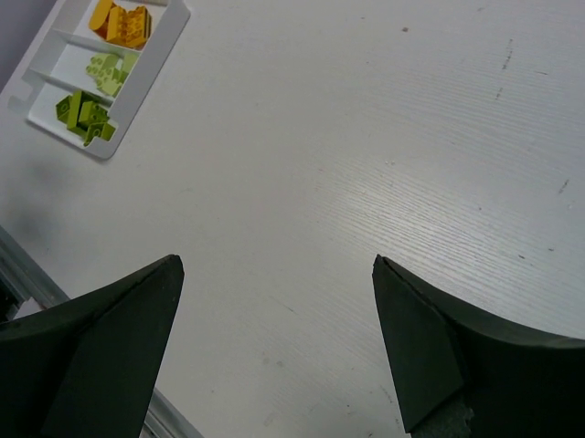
[request] If I'm looking through this camera, how far away is the surface at [155, 330]? Measure in centimeters.
[reply] 12.1 cm
[request] For this image, determine the depth of the surface at [454, 156]. Measure in centimeters.
[reply] 33.4 cm
[request] Find the depth of the surface at [230, 194]. Measure in centimeters.
[reply] 42.2 cm
[request] Of the surface at [471, 307] and the surface at [165, 322], which one is farther from the camera?
[reply] the surface at [165, 322]
[request] If you measured from the camera, would the surface at [156, 178] or the surface at [460, 82] be closer?
[reply] the surface at [460, 82]
[request] how far between the surface at [155, 330] and the surface at [156, 178]
Measure in centimeters.
[reply] 39.1 cm
